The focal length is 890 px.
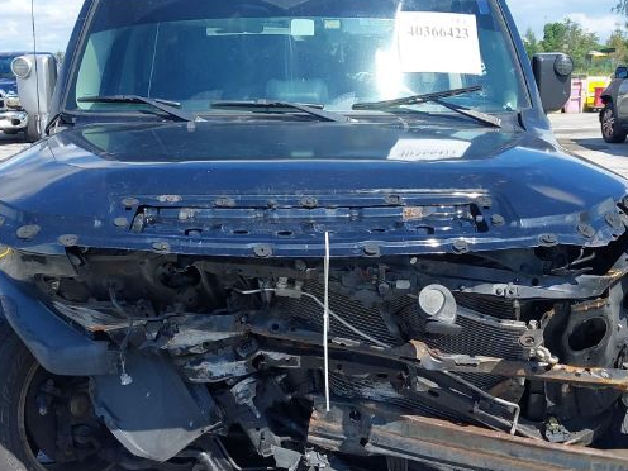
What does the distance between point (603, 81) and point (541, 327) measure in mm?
25946

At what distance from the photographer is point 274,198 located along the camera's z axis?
8.16ft

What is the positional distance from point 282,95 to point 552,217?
1563mm

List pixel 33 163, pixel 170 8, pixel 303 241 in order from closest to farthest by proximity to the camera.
pixel 303 241 < pixel 33 163 < pixel 170 8

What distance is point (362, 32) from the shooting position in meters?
3.84

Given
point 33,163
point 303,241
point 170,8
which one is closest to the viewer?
point 303,241

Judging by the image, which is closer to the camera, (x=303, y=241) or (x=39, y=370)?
(x=303, y=241)

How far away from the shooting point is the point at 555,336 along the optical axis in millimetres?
2642

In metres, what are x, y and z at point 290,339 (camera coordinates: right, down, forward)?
(-0.07, 0.31, 2.59)

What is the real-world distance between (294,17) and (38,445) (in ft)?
6.71

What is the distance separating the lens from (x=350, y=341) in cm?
254

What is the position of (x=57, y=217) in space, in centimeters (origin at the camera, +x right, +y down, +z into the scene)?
(-71, -5, 249)

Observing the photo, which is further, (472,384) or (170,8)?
(170,8)

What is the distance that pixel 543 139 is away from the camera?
3.38 m

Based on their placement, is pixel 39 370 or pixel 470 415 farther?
pixel 39 370

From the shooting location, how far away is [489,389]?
2.64 metres

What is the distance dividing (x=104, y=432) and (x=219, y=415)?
25.4 inches

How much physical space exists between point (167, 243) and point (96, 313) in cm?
42

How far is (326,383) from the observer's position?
8.32 ft

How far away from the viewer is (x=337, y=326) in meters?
2.56

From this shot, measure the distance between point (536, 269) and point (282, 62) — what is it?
1.67 m

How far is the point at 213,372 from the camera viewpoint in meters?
2.63

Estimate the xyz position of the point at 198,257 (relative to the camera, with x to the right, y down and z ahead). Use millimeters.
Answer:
(-328, 63, 2529)
